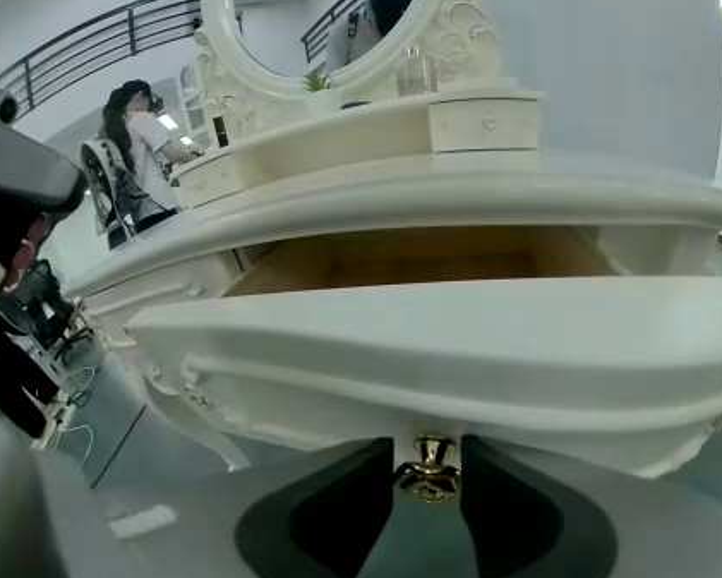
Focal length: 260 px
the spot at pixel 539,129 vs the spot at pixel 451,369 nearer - The spot at pixel 451,369
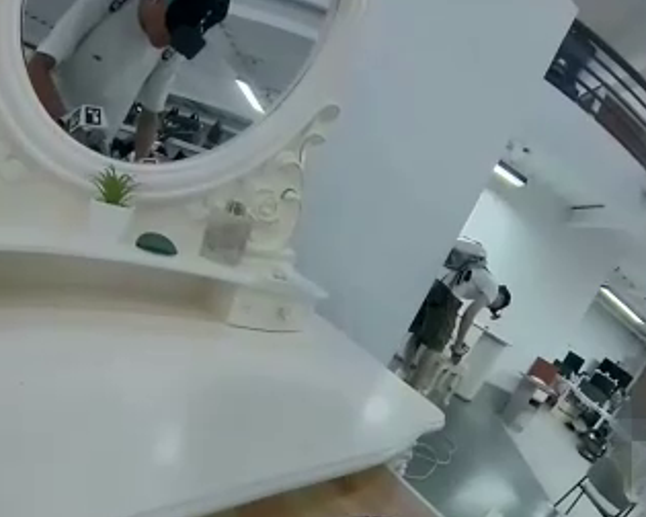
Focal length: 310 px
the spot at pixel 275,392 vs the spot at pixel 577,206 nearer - The spot at pixel 275,392
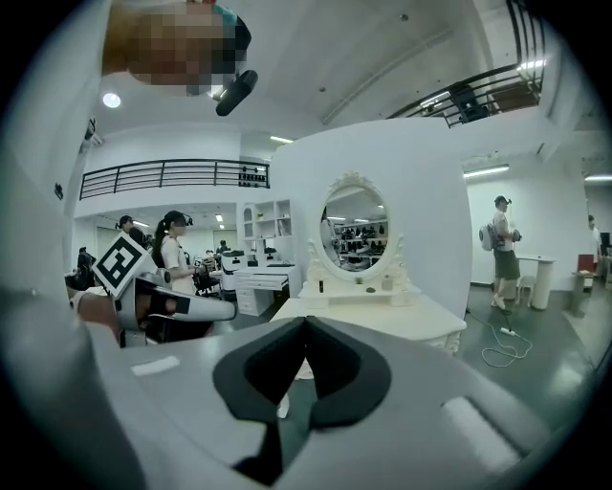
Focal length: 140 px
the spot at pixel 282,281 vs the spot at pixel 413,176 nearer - The spot at pixel 413,176
